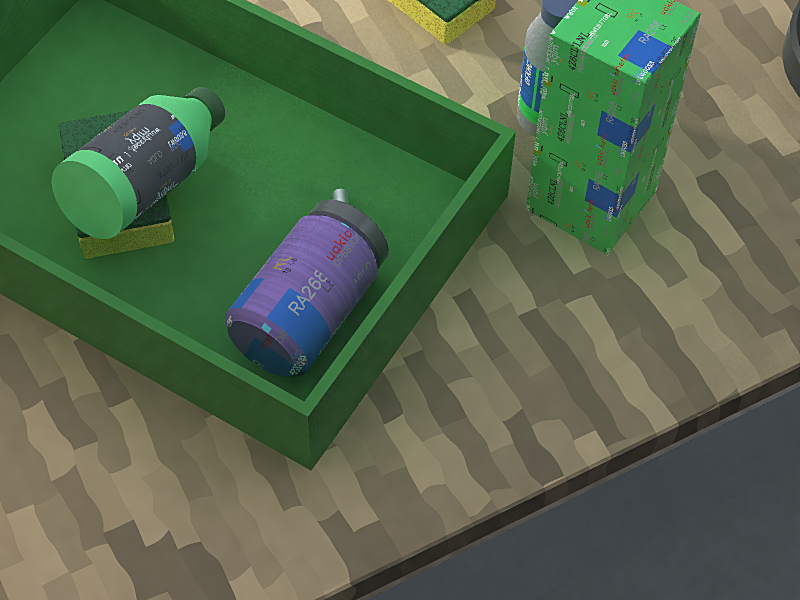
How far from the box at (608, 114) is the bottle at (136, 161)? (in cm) around 30.7 centimeters
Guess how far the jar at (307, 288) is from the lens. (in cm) around 109.2 centimeters
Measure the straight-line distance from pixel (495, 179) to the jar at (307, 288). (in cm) around 16.4 centimeters
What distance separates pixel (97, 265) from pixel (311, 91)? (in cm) around 20.6 centimeters
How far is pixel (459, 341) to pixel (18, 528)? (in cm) around 31.7 centimeters
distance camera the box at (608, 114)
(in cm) around 107.1 centimeters
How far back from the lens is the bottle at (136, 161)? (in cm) around 109.9 centimeters
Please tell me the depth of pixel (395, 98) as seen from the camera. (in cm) around 118.7 centimeters
